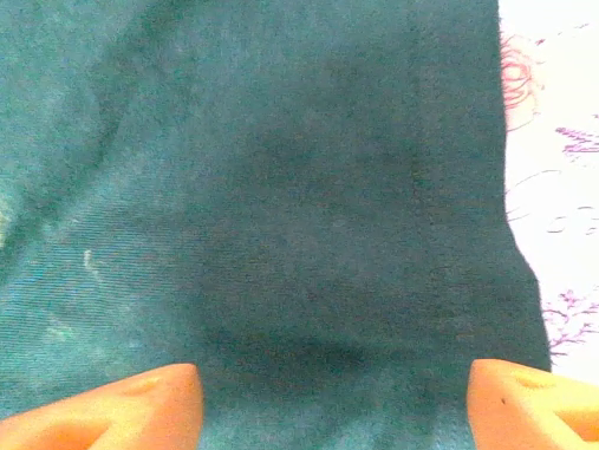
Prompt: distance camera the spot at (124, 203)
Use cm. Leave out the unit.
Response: 12.1

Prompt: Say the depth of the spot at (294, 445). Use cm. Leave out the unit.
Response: 11.9

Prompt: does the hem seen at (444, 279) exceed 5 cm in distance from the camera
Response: Yep

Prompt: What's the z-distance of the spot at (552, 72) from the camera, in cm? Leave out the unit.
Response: 11.3

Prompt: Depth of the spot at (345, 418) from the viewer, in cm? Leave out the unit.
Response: 11.8

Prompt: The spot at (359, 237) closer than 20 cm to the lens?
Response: Yep

